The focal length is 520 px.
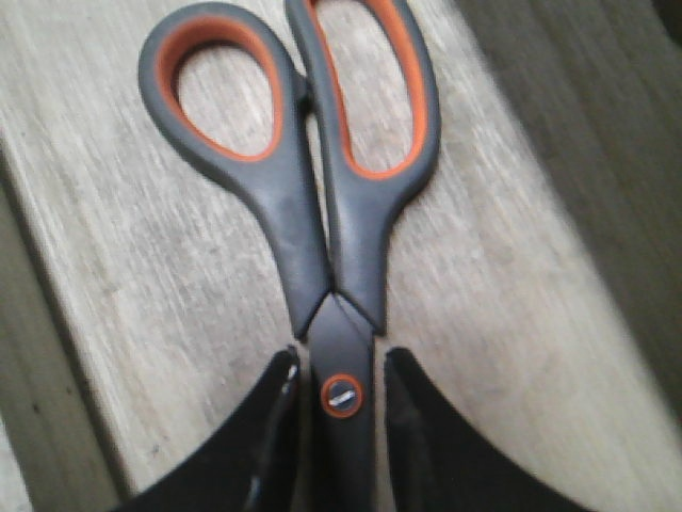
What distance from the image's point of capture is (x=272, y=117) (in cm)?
14.8

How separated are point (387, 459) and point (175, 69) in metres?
0.118

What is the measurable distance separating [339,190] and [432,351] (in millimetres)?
50

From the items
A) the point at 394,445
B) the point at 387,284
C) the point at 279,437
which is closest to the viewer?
the point at 279,437

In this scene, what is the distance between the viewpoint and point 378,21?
157 mm

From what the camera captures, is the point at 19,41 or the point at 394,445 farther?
the point at 19,41

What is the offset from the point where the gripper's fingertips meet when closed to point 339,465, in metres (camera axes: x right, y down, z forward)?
(-0.002, 0.021, 0.009)

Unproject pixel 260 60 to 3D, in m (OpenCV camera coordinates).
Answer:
(-0.023, -0.051, 0.144)

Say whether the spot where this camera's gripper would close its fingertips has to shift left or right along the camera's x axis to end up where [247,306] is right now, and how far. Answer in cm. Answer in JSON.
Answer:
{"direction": "left", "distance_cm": 2.6}

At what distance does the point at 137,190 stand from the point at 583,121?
0.130m

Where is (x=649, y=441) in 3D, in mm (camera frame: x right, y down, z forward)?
(82, 53, 141)

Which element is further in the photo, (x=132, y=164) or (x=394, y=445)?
(x=132, y=164)

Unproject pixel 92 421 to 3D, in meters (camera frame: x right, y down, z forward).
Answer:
(-0.062, 0.044, 0.130)

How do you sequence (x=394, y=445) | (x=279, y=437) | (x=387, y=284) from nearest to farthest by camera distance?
1. (x=279, y=437)
2. (x=394, y=445)
3. (x=387, y=284)

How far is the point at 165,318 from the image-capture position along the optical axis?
0.447ft

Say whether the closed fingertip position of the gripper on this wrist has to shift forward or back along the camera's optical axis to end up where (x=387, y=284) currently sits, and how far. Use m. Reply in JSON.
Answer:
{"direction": "forward", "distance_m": 0.024}

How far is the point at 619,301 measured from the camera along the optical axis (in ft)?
0.484

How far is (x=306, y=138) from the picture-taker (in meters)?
0.141

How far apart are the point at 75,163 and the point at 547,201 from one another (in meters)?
0.132

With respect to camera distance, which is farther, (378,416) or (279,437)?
(378,416)

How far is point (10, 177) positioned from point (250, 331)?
76 mm

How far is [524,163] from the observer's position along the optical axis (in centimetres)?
15.3

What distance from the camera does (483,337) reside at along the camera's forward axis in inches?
5.58

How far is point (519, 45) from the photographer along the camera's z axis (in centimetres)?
16.0

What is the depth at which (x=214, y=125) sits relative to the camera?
0.480 feet

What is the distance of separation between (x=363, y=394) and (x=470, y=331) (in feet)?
0.114

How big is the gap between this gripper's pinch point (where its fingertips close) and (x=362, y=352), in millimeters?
15
